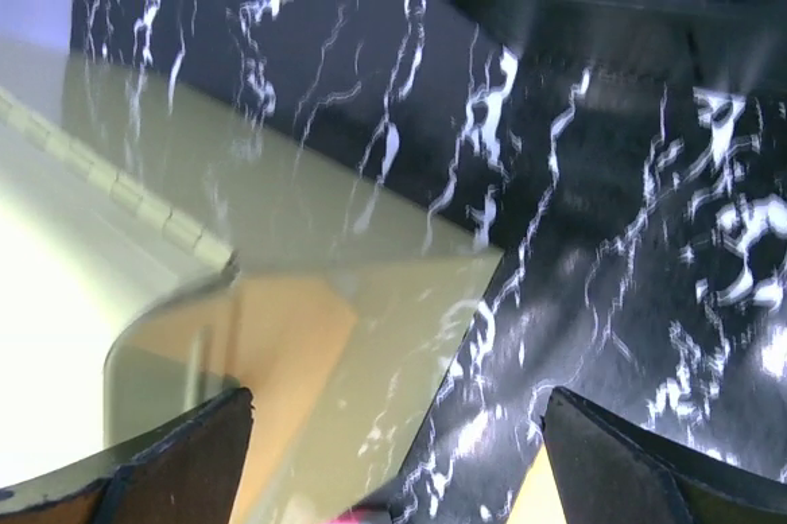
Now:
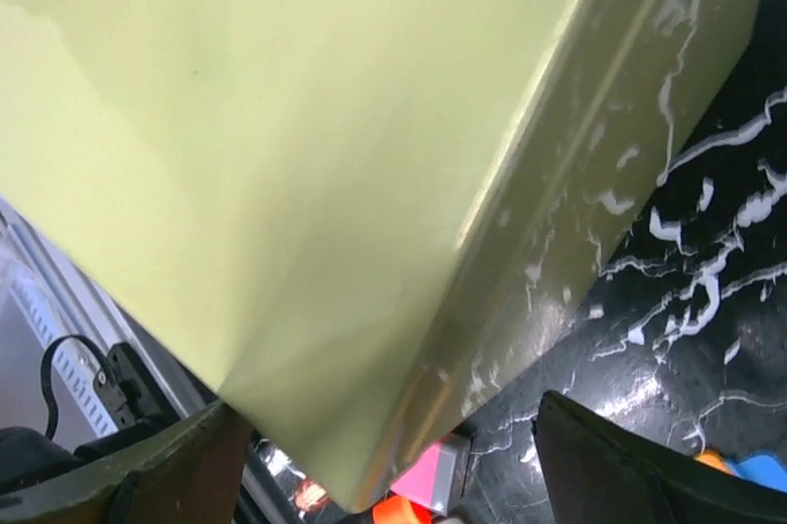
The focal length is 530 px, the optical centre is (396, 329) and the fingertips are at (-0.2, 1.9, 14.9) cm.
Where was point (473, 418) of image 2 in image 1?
[382, 490]
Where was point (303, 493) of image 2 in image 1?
out of view
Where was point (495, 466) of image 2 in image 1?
out of view
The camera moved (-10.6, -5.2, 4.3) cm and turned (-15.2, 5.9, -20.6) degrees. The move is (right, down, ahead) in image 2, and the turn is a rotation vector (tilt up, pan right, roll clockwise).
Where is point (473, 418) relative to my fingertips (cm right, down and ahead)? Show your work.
In image 1: (382, 490)
Lens distortion: small
Without the rotation = (382, 490) rotated by (15.2, -5.9, 20.6) degrees = (300, 324)
Parallax in x = 300 - 473 = -173 px
Pixels from centre = 300 - 396 = -96 px
Depth = (focal length · move right - pixels from centre · move ahead) / parallax = (530 · (-10.6) - (-96) · 4.3) / (-173) = (-5618 - (-412.8)) / (-173) = -5205.2 / (-173) = 30.1 cm
Right of the camera = (x - centre x) · depth / focal length = (473 - 396) · 30.1 / 530 = 4.4 cm
Down from the camera = (y - centre y) · depth / focal length = (418 - 329) · 30.1 / 530 = 5.1 cm
From the fingertips = (right, down, depth) - fingertips = (4.4, 5.1, 30.1) - (-0.2, 1.9, 14.9) = (4.6, 3.2, 15.2) cm
Between the fingers? no
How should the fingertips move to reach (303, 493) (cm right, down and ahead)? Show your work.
In image 1: out of view, so can't triangulate
Depth by eye ≈ 36.7 cm
Right of the camera = (x - centre x) · depth / focal length = (303 - 396) · 36.7 / 530 = -6.4 cm
Down from the camera = (y - centre y) · depth / focal length = (493 - 329) · 36.7 / 530 = 11.4 cm
From the fingertips = (right, down, depth) - fingertips = (-6.4, 11.4, 36.7) - (-0.2, 1.9, 14.9) = (-6.2, 9.5, 21.8) cm
Between the fingers? no
